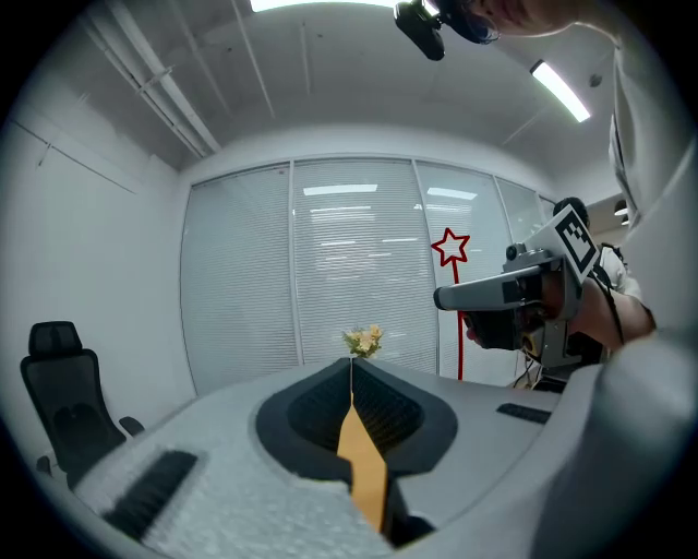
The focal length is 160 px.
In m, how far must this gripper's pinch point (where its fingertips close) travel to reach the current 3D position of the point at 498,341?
0.163

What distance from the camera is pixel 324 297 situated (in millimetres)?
1135

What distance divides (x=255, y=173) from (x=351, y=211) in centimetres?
93.8

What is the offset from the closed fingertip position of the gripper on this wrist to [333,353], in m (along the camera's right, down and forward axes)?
(-0.130, 0.482, 0.998)

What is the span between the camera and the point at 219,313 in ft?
3.529

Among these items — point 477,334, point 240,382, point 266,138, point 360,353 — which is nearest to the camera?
point 477,334

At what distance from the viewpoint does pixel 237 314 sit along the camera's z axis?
42.84 inches

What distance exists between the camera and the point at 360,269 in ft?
3.812

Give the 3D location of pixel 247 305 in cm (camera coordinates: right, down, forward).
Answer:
(-76.9, 20.1, 110.0)

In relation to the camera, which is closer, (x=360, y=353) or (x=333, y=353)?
(x=360, y=353)

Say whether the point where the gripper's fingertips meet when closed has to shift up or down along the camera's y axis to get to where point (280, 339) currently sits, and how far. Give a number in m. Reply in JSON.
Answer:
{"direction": "down", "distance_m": 0.388}

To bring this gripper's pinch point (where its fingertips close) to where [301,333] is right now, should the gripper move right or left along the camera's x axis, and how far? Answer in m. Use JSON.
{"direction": "left", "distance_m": 0.353}

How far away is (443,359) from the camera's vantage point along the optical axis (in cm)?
112.8

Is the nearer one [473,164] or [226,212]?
[226,212]

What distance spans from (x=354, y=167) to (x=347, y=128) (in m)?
0.503

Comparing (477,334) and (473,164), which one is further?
(473,164)

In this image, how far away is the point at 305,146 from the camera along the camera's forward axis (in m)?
1.206

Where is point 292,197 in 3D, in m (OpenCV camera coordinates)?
(-0.451, -0.638, 1.178)

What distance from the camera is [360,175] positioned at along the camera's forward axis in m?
1.224

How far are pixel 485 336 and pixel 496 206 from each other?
1955 mm

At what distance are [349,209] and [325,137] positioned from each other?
797mm

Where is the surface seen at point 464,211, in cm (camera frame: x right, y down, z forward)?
(102.4, -60.4, 125.1)

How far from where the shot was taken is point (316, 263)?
1151mm

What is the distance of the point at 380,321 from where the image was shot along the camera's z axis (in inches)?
44.87

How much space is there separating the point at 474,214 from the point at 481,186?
41.1cm

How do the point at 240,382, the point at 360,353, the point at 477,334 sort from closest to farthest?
1. the point at 477,334
2. the point at 360,353
3. the point at 240,382

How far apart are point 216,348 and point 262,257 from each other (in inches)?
33.24
